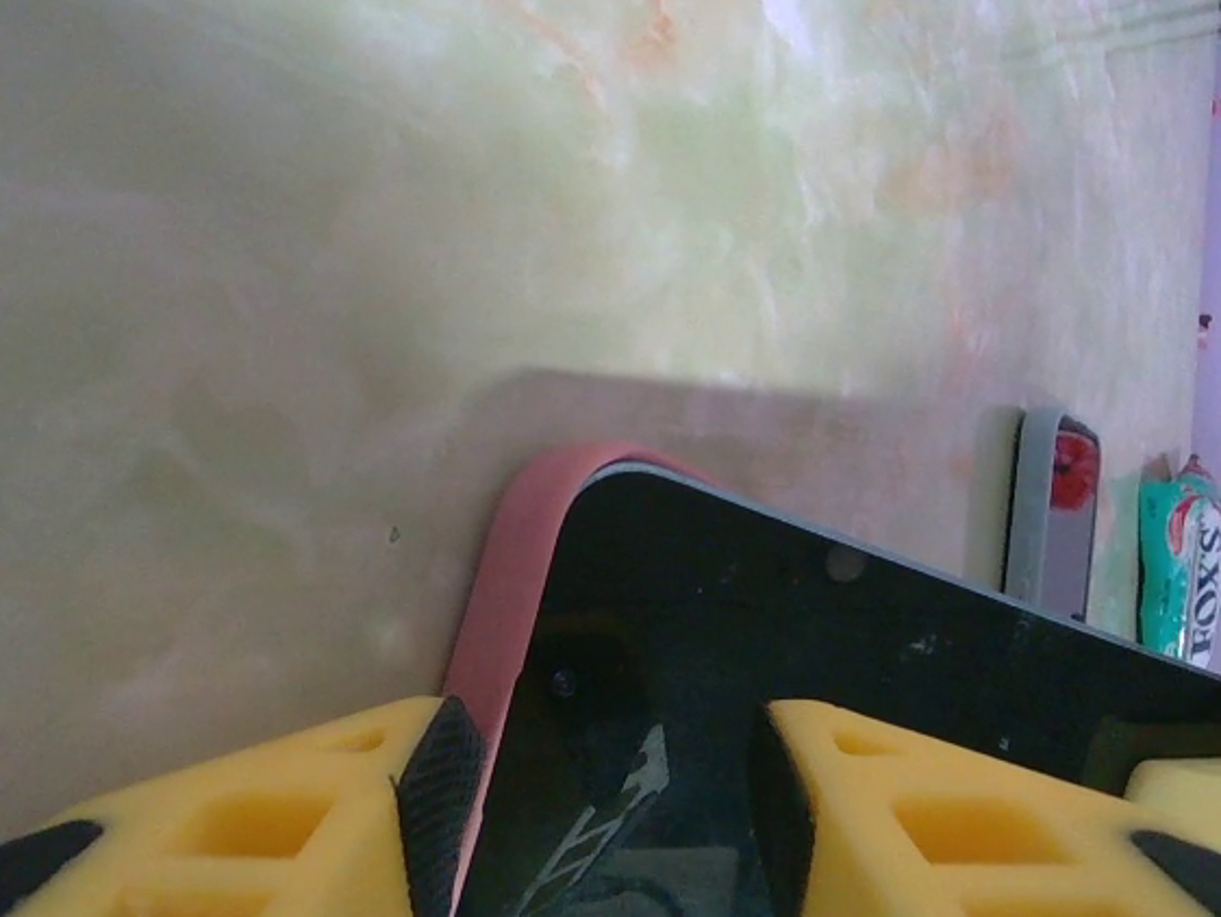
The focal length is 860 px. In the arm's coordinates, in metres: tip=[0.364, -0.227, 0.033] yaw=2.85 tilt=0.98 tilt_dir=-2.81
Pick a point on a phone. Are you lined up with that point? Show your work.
Phone: at (698, 607)
Going straight down, the gripper lands at: (538, 668)
Gap right in the picture ≈ 0.024 m
Gap up in the picture ≈ 0.004 m
Picture right, in the arm's axes = (cos(yaw), sin(yaw)) = (cos(2.85), sin(2.85)) = (-0.958, 0.287)
Picture up, in the arm's axes = (-sin(yaw), cos(yaw)) = (-0.287, -0.958)
Move = gap right · picture right + gap up · picture up = 0.024 · (-0.958, 0.287) + 0.004 · (-0.287, -0.958) = (-0.024, 0.003) m
Target = tip + move = (0.364, -0.227) + (-0.024, 0.003) = (0.340, -0.224) m
Length of the move = √((-0.024)² + 0.003²) = 0.024 m
Lined up (within 0.02 m)? 0.024 ≥ 0.02, so no
